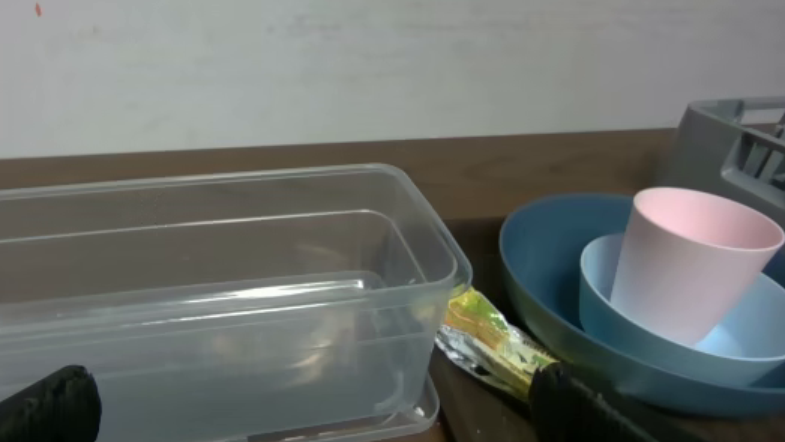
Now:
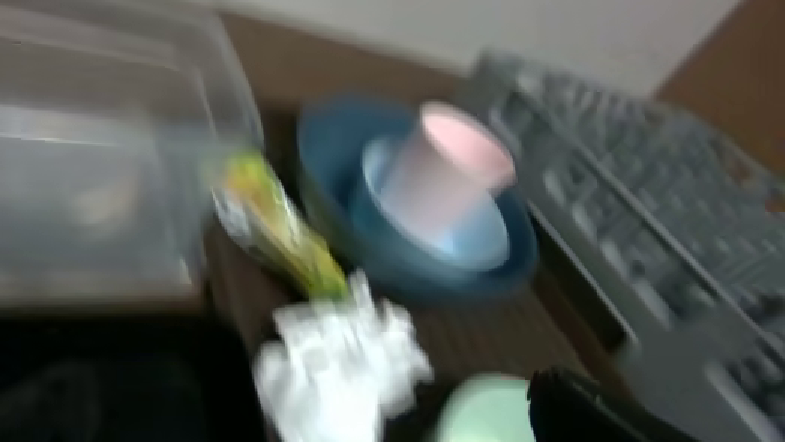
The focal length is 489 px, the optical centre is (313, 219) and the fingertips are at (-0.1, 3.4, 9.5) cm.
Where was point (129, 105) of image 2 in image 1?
[330, 257]
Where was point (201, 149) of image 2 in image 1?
[416, 297]
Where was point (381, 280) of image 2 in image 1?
[643, 394]
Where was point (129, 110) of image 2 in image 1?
[331, 262]
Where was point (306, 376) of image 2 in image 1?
out of view
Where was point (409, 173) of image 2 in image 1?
[639, 268]
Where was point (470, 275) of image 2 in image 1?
[762, 368]
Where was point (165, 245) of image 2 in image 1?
[394, 391]
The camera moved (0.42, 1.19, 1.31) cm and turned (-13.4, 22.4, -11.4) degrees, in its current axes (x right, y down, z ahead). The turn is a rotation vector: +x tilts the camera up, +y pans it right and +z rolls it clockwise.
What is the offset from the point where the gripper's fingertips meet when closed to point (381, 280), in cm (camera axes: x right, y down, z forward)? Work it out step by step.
Same point in image 1: (643, 394)
Lens distortion: small, but there's too little parallax to triangulate reliably
Estimated depth ≈ 31.3 cm
Right of the camera = (x − centre x) × depth ÷ focal length = (381 − 313) × 31.3 ÷ 489 = 4.4 cm
Down from the camera = (y − centre y) × depth ÷ focal length = (280 − 219) × 31.3 ÷ 489 = 3.9 cm
From the fingertips = (right, down, depth) − fingertips = (4.4, 3.9, 31.3) − (-0.1, 3.4, 9.5) = (4.5, 0.5, 21.8) cm
Is that point where the fingertips would close? no
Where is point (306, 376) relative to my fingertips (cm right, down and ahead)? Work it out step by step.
Same point in image 1: out of view, so can't triangulate
Estimated depth ≈ 23.8 cm
Right of the camera = (x − centre x) × depth ÷ focal length = (306 − 313) × 23.8 ÷ 489 = -0.3 cm
Down from the camera = (y − centre y) × depth ÷ focal length = (376 − 219) × 23.8 ÷ 489 = 7.6 cm
From the fingertips = (right, down, depth) − fingertips = (-0.3, 7.6, 23.8) − (-0.1, 3.4, 9.5) = (-0.2, 4.2, 14.3) cm
Is that point where the fingertips would close? no
